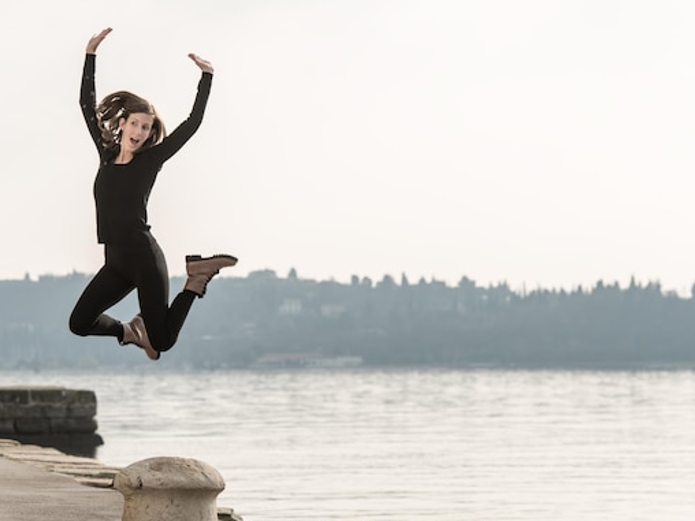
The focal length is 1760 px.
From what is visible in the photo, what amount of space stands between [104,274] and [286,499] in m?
22.9

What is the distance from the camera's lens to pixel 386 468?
42.9m

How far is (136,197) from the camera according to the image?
388 inches

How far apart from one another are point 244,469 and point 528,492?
32.4ft

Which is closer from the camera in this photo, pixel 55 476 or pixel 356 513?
pixel 55 476

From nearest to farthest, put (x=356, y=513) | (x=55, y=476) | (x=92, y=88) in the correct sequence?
1. (x=92, y=88)
2. (x=55, y=476)
3. (x=356, y=513)

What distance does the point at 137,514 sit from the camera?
11.5m

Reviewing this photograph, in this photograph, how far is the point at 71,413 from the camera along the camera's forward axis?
2039 inches

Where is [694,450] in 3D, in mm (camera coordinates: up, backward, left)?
(-5824, -53706, -10621)

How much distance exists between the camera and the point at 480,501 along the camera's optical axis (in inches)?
1275

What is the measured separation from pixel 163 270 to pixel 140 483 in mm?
1939

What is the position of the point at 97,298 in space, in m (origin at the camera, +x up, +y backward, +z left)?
(-0.21, -9.84, 1.40)

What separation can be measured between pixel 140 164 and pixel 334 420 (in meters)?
70.5

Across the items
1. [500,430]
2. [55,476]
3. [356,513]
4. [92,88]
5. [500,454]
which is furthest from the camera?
[500,430]

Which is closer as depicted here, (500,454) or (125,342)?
(125,342)

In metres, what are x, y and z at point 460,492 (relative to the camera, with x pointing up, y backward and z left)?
(-4.59, -34.66, -2.23)

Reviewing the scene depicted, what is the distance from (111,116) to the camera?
9916 mm

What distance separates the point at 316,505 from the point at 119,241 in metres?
21.7

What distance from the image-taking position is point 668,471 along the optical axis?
4306cm

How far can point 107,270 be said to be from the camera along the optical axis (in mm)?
9928

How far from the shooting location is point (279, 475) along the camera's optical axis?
133ft

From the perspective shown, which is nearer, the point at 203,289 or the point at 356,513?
the point at 203,289

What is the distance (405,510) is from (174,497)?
63.1 ft
